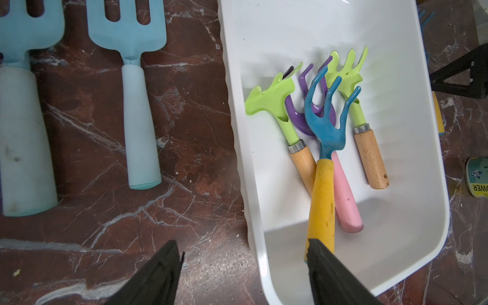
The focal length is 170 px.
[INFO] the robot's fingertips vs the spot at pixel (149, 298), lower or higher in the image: Higher
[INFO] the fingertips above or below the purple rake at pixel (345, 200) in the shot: Below
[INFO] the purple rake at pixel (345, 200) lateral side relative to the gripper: Right
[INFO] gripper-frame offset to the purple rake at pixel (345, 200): 0.128 m to the right, 0.059 m down and 0.102 m forward
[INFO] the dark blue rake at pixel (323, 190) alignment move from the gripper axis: 0.084 m to the right and 0.026 m down
